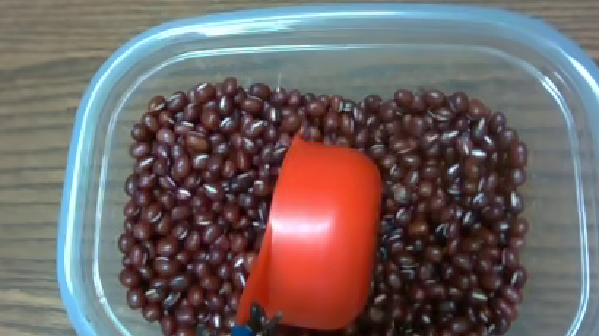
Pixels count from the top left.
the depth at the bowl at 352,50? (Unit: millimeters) Approximately 152 millimeters.
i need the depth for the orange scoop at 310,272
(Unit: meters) Approximately 0.134 meters.
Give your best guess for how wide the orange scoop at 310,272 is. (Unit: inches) Approximately 1.3 inches.
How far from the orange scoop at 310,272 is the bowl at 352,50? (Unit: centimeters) Approximately 7.2 centimeters.
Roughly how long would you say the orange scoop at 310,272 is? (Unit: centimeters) Approximately 5.6 centimeters.
